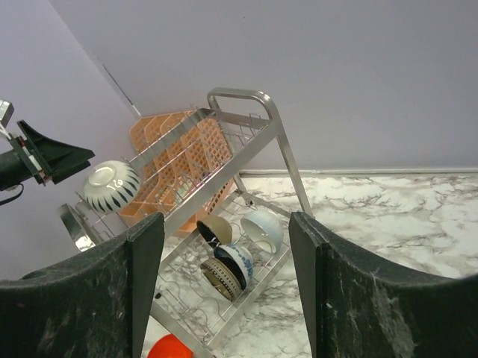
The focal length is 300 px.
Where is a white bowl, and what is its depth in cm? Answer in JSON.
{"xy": [112, 186], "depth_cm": 54.8}
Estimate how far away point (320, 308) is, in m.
0.097
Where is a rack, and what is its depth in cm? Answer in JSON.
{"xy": [190, 309], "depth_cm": 74.8}
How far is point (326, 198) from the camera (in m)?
0.850
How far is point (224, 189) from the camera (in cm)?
102.3
